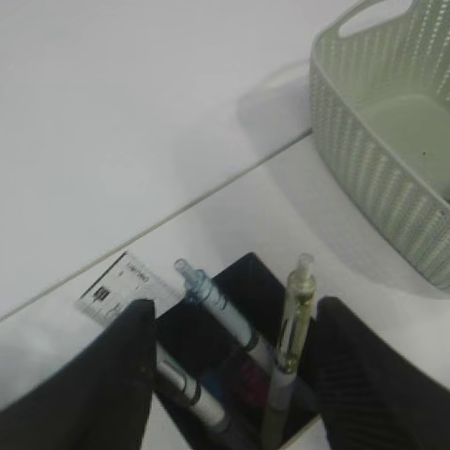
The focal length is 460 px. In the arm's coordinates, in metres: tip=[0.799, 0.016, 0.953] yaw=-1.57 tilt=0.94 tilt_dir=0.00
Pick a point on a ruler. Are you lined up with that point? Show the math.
Ruler: at (127, 281)
Going straight down, the gripper lands at: (231, 428)
Offset right in the image ≈ -0.042 m
Offset up in the image ≈ 0.036 m
Image right, in the arm's axes = (cos(yaw), sin(yaw)) = (cos(-1.57), sin(-1.57)) = (0.001, -1.000)
Image up, in the arm's axes = (-sin(yaw), cos(yaw)) = (1.000, 0.001)
Move = offset right × image right + offset up × image up = -0.042 × (0.001, -1.000) + 0.036 × (1.000, 0.001) = (0.036, 0.042) m
Target = tip + move = (0.799, 0.016) + (0.036, 0.042) = (0.835, 0.058) m
Distance to move = √(0.036² + 0.042²) = 0.055 m
Lined up (within 0.02 m)? 0.055 ≥ 0.02, so no
